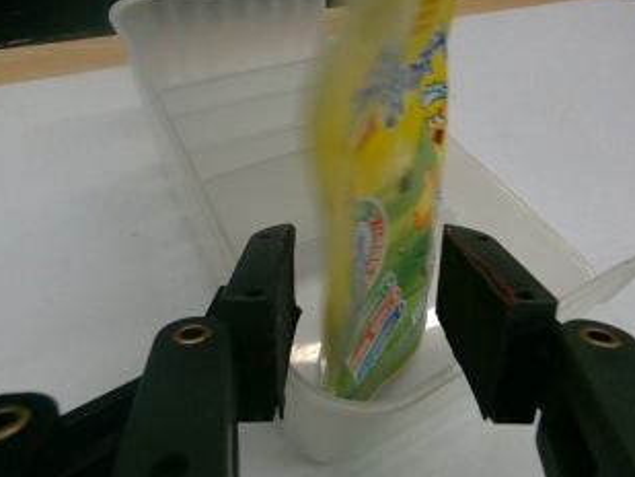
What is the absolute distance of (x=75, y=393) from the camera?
0.621 feet

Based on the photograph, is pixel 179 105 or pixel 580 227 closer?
pixel 179 105

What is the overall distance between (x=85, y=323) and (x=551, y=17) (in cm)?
52.9

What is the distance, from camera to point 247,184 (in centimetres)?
21.9

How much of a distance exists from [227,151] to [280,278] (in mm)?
149

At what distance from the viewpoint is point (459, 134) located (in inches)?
12.75

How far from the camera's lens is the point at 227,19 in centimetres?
25.3

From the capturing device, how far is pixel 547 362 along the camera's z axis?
71 millimetres

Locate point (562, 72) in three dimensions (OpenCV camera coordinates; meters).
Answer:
(0.221, -0.149, 0.396)

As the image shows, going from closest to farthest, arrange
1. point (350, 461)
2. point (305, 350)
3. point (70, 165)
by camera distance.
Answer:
1. point (350, 461)
2. point (305, 350)
3. point (70, 165)

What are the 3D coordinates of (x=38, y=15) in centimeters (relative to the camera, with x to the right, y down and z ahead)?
(-98.3, -78.5, 157.0)

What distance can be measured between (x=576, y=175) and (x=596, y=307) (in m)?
0.11

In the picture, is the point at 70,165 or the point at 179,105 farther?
the point at 70,165

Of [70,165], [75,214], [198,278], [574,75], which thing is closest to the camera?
[198,278]

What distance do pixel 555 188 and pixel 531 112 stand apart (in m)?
0.09

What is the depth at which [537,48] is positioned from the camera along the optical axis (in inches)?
16.70

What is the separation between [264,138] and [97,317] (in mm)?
118

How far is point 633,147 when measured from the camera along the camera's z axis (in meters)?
0.33

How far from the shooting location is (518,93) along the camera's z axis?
1.209 feet

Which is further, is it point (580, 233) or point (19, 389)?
point (580, 233)

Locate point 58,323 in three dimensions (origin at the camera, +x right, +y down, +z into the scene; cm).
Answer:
(-12.1, 4.0, 20.9)

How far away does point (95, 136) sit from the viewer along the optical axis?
0.974ft

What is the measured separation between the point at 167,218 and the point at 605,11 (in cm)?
53.7
